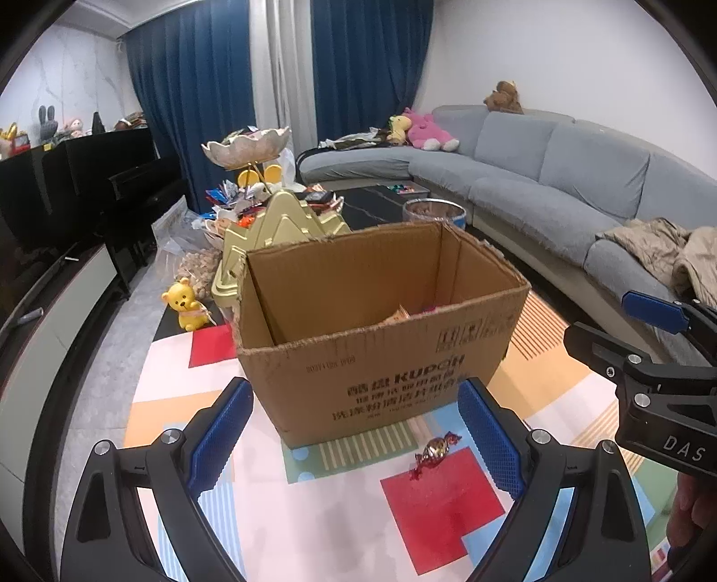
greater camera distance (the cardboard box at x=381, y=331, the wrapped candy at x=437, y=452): wrapped candy
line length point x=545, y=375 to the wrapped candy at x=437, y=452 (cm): 19.5
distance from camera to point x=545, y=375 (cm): 29.5
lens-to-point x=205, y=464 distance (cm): 6.5
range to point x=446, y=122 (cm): 208.1
